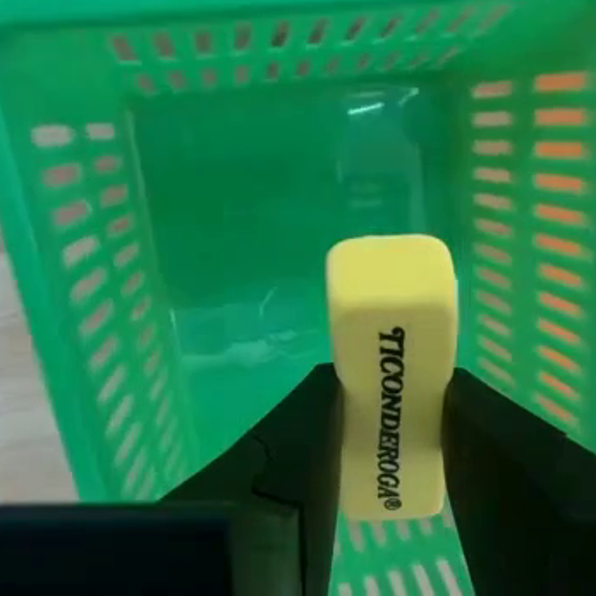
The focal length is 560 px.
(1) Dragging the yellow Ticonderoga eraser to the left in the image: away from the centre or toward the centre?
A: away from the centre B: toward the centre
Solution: B
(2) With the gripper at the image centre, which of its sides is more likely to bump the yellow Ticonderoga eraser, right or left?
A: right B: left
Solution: A
